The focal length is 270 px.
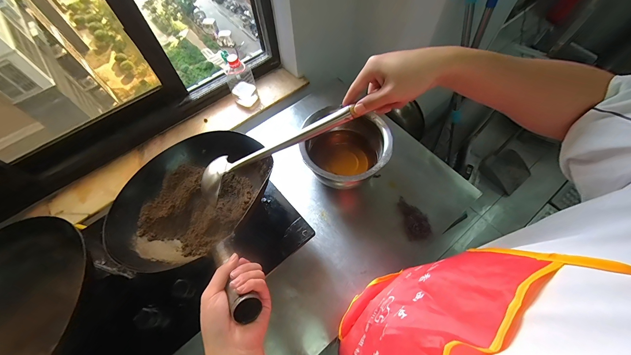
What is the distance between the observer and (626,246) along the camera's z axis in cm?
21.3

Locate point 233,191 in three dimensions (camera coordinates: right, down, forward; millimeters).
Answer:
(-208, 35, 676)

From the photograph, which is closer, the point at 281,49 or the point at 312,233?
the point at 312,233

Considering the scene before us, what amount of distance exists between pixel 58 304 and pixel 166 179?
0.342 meters

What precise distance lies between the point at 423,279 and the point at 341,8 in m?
0.900

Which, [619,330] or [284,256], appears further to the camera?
[284,256]

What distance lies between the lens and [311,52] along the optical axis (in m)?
1.064

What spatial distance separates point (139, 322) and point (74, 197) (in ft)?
2.128

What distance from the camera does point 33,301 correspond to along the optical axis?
0.584m

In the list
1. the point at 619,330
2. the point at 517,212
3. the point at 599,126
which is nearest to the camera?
the point at 619,330

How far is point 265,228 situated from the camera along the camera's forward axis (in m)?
0.706

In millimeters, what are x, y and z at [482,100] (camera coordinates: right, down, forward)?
(224, -104, 360)

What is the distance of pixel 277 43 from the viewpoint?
1.114 meters

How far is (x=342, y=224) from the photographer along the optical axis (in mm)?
831

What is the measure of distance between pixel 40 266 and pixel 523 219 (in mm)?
2126

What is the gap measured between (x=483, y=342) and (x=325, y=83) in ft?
3.639

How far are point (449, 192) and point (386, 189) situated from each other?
0.194m

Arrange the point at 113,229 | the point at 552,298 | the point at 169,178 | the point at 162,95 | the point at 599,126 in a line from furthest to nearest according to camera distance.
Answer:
1. the point at 162,95
2. the point at 169,178
3. the point at 113,229
4. the point at 599,126
5. the point at 552,298

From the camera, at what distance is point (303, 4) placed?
2.990 feet

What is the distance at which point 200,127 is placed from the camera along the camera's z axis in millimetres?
1081

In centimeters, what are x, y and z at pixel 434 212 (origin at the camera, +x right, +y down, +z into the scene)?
(35.9, 10.6, 80.8)

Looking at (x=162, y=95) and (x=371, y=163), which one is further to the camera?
(x=162, y=95)

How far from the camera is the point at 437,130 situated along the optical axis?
146.6 centimetres
